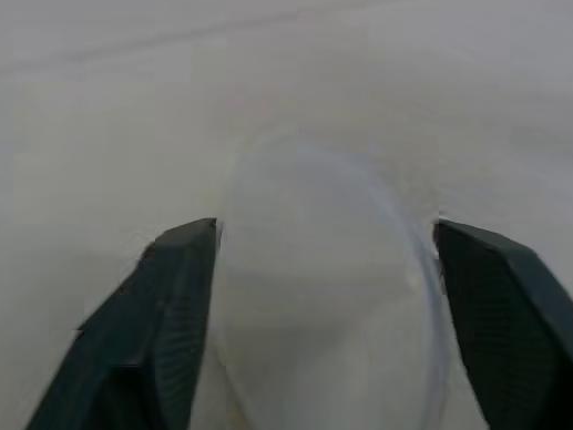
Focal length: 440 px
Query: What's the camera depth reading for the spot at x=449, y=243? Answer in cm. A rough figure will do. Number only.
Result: 9
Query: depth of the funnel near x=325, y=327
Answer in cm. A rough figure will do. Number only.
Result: 11
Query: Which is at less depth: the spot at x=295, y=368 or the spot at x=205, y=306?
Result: spot at x=205, y=306
